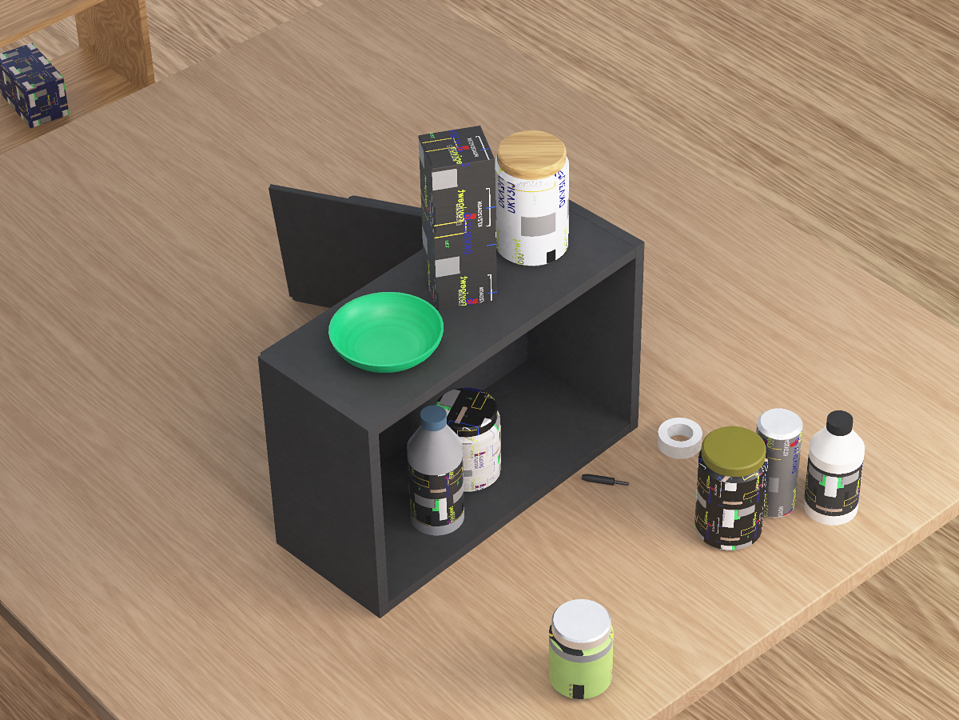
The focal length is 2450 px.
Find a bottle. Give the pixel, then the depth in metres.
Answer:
[435, 474], 2.799 metres

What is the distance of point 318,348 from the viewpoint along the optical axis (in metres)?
2.698

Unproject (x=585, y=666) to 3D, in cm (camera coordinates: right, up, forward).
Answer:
(11.5, -33.2, 264.7)

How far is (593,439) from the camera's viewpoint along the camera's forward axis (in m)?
2.983

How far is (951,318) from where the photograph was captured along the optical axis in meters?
4.230

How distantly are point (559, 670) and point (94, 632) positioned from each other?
53.5 cm

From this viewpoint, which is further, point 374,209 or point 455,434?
point 374,209

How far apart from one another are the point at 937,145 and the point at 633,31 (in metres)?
0.684

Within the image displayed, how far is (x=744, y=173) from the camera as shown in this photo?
14.948 ft

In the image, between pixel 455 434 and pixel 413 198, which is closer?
pixel 455 434

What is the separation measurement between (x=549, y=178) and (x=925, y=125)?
210.2 centimetres

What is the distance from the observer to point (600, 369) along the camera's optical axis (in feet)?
9.816

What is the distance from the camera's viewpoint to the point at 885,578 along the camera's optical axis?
3767mm

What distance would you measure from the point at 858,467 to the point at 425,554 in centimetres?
51.3

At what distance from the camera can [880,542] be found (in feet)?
9.392

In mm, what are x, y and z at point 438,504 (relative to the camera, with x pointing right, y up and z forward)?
(-48, -167, 2830)

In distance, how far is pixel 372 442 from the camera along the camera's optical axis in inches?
102.74
